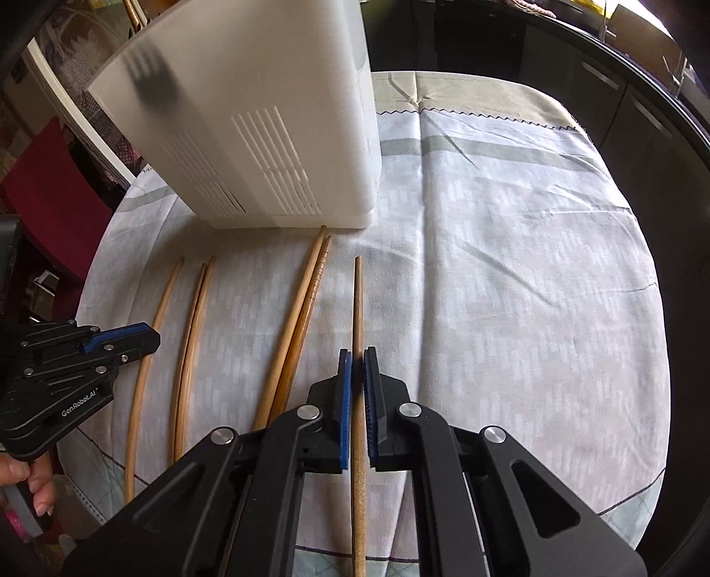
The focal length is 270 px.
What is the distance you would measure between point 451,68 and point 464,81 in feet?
3.72

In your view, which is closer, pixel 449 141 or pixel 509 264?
pixel 509 264

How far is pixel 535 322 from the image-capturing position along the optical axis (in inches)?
5.13

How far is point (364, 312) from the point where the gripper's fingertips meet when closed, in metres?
0.03

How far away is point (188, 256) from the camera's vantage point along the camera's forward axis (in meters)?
0.19

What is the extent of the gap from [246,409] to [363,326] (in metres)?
0.08

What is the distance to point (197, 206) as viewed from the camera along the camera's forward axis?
0.545ft

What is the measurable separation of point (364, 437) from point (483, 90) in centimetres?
35.9

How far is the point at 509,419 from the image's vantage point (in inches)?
4.50

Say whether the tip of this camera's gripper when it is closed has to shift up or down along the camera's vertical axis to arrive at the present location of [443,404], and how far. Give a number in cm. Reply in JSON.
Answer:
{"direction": "down", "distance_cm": 1.9}

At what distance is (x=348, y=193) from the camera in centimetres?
13.8

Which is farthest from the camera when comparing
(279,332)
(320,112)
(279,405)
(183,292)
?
(183,292)

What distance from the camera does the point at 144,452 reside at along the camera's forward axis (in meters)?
0.14

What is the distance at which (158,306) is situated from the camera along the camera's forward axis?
7.14 inches

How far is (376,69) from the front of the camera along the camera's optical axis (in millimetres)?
1245

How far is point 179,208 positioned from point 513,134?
32.9 cm

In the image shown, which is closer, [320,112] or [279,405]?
[320,112]

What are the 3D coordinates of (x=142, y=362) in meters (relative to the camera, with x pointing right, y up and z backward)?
(-0.163, -0.054, -0.160)

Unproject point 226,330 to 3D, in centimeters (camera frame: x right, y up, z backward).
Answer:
(-8.1, -2.4, -16.2)

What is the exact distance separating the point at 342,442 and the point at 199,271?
172 millimetres

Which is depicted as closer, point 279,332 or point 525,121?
point 279,332

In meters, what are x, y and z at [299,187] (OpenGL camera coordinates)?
(-0.028, 0.057, -0.138)

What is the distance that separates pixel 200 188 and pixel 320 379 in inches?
5.41

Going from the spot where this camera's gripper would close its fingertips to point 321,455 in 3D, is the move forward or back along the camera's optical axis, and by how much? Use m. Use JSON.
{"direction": "back", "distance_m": 0.066}

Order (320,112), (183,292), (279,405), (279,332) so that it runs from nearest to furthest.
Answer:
(320,112), (279,405), (279,332), (183,292)

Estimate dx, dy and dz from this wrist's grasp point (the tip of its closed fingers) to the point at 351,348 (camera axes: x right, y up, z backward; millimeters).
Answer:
(-2, 7, -15)

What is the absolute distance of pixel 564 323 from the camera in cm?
12.6
